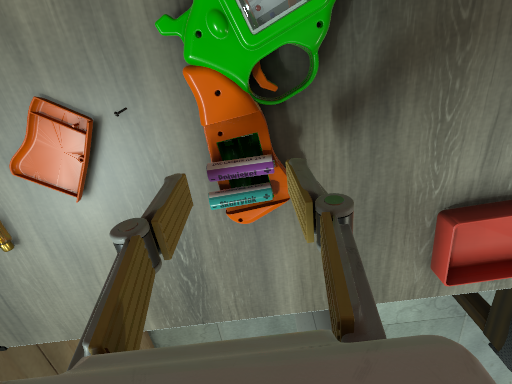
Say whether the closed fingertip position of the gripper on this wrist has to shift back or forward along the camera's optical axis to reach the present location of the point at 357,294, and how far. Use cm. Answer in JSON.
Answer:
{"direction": "back", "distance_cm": 9.2}

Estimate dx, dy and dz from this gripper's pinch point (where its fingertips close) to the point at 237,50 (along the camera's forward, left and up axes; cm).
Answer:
(0.6, 0.0, 9.1)

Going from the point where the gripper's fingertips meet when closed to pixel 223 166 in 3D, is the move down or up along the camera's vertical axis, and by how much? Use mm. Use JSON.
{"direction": "up", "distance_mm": 20}

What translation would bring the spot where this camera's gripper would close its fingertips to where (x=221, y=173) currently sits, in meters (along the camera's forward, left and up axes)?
(0.034, 0.014, 0.015)

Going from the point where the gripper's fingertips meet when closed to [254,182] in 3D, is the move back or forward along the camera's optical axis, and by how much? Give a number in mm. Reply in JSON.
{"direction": "forward", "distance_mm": 65}

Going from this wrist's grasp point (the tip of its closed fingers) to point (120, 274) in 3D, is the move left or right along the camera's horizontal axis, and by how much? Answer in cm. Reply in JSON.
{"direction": "left", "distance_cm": 3.7}

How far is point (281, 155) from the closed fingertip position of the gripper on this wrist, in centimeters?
8.4

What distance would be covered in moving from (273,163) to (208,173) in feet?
0.158

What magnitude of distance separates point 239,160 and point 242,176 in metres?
0.012

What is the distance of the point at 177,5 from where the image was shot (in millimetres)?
193

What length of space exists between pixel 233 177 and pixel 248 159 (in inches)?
0.68

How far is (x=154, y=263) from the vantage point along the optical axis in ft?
0.439

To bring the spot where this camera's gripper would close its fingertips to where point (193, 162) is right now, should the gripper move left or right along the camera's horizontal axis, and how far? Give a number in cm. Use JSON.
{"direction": "left", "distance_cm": 4.2}

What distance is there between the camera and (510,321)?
0.865m

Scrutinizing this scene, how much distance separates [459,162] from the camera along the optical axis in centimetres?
24.9

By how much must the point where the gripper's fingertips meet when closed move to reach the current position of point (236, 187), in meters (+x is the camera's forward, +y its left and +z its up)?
(0.066, 0.005, 0.006)

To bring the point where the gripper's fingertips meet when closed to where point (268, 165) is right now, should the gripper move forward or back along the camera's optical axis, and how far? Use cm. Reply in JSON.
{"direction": "forward", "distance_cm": 3.2}

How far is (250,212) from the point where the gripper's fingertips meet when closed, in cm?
6.2

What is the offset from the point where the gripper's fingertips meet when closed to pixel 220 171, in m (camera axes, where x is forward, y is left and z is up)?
(0.034, 0.015, 0.017)

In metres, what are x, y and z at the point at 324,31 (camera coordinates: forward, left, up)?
(0.175, -0.043, 0.100)
